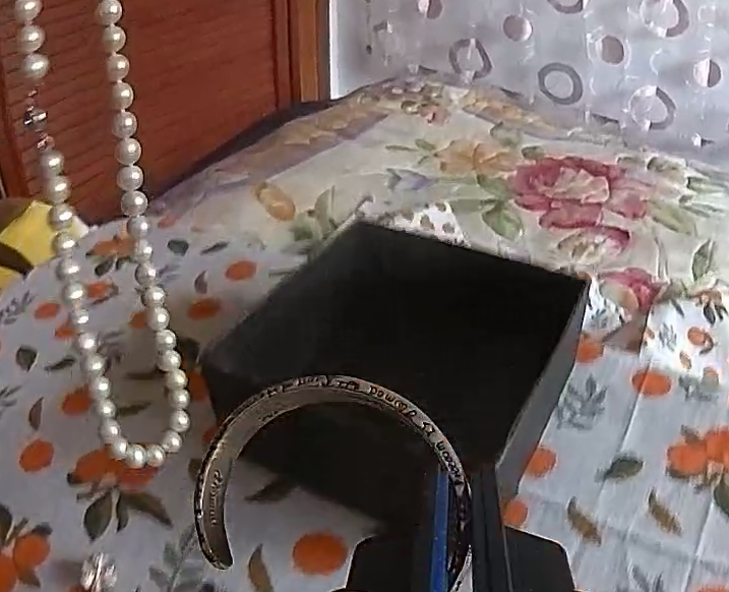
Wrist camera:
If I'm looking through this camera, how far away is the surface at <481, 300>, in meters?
Looks like 0.311 meters.
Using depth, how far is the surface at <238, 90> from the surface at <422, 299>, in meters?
Somewhere around 1.075 meters.
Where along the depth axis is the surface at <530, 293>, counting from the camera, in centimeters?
Roughly 29.3 centimeters from the viewpoint.
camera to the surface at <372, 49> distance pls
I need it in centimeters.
Around 226.3 centimeters.
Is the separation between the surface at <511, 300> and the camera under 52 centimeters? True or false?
true
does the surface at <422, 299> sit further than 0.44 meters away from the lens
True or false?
false
